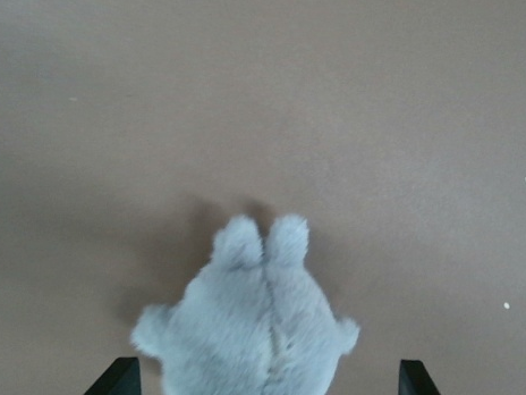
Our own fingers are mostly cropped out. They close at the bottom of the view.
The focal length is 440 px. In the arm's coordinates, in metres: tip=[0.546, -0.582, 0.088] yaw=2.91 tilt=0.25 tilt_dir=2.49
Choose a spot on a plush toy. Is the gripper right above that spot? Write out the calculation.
Plush toy: at (254, 343)
Spot straight below the gripper: (256, 342)
Offset right in the picture: about -0.001 m
Offset up in the picture: about -0.001 m
Picture right, in the arm's axes = (cos(yaw), sin(yaw)) = (cos(2.91), sin(2.91)) = (-0.973, 0.230)
Picture up, in the arm's axes = (-sin(yaw), cos(yaw)) = (-0.230, -0.973)
Move = offset right * picture right + offset up * picture up = -0.001 * (-0.973, 0.230) + (-0.001) * (-0.230, -0.973) = (0.001, 0.001) m
New position = tip + move = (0.546, -0.582) + (0.001, 0.001) = (0.547, -0.581) m
Length of the move = sqrt(0.001^2 + 0.001^2) = 0.001 m
Lined up (within 0.02 m)? 0.001 < 0.02, so yes
